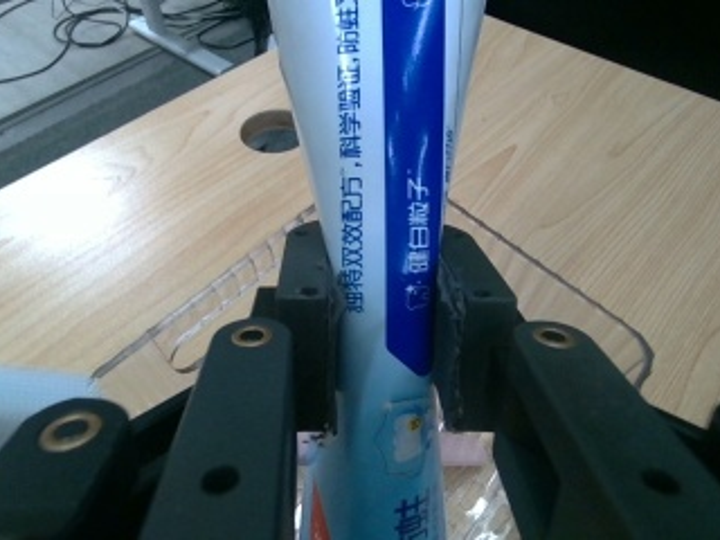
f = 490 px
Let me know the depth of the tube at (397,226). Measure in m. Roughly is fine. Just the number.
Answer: 0.09
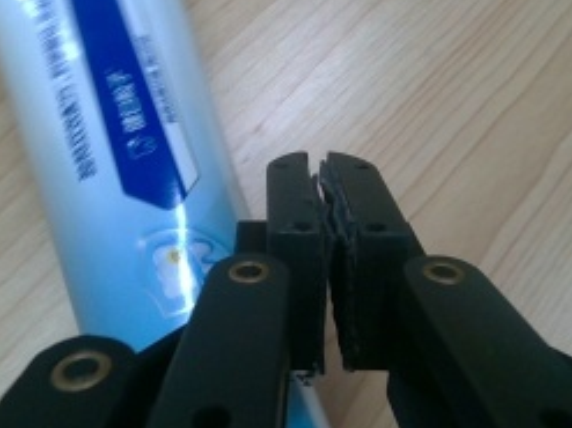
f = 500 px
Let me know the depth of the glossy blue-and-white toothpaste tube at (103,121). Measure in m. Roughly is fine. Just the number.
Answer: 0.10
